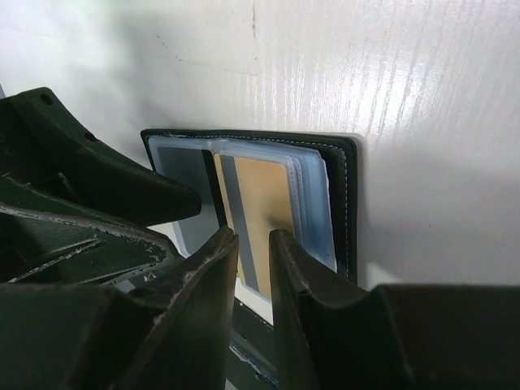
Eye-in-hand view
**Question:** What about the tan-gold credit card, within 60 mm of the jaw tips?
**Answer:** yes

